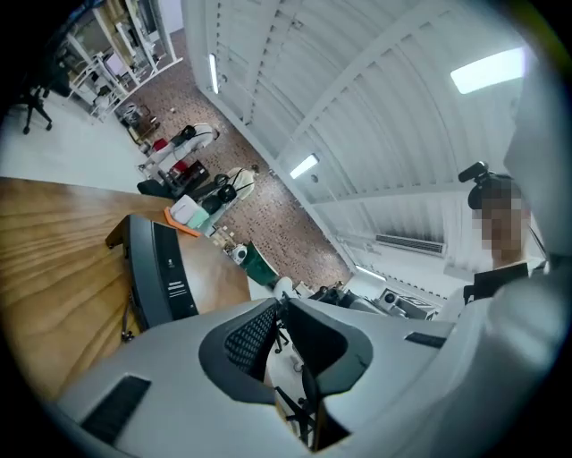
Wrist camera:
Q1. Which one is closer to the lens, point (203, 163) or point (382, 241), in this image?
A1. Point (382, 241) is nearer the lens.

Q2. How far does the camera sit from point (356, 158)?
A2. Around 193 centimeters.

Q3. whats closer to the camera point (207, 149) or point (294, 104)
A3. Should be point (294, 104).

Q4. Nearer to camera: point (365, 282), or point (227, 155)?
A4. Looks like point (227, 155).

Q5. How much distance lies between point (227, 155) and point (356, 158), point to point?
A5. ~307 centimeters

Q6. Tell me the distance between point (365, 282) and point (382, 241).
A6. The distance is about 266 centimeters.

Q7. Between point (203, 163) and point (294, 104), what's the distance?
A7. My estimate is 259 centimeters.

